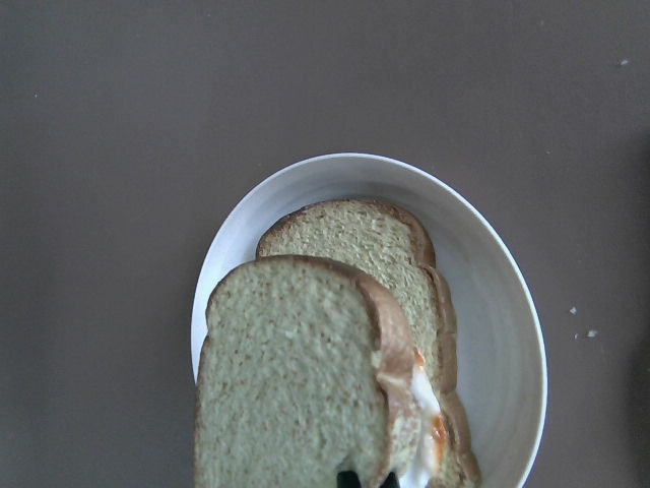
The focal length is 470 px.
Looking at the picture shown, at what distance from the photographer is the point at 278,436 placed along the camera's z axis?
5.40 inches

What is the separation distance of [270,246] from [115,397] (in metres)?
0.212

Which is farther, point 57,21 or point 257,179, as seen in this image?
point 57,21

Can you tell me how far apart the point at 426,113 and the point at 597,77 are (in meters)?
0.077

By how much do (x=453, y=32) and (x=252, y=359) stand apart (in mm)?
188

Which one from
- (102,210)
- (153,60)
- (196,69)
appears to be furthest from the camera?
(102,210)

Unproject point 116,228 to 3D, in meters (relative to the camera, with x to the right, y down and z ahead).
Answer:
(-0.168, -0.011, 0.377)

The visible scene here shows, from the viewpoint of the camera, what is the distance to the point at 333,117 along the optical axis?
0.271m

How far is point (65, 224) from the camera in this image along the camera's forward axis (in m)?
0.415

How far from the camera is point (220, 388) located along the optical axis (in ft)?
0.498

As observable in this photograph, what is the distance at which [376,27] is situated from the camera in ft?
0.846

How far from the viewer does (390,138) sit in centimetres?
25.2

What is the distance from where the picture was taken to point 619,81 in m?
0.197

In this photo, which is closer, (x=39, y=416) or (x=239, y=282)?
(x=239, y=282)

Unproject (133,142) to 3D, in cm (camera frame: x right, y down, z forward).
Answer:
(-15.0, -7.8, 36.7)

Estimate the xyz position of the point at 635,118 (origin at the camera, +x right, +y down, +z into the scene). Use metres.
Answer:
(0.128, -0.051, 0.194)

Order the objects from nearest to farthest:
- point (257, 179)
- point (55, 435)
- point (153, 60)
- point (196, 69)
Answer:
point (257, 179)
point (196, 69)
point (153, 60)
point (55, 435)

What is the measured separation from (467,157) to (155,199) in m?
0.232

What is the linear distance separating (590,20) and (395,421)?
19.1 cm

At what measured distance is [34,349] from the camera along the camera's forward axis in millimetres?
441

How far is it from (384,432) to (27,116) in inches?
18.92

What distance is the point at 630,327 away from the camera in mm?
194
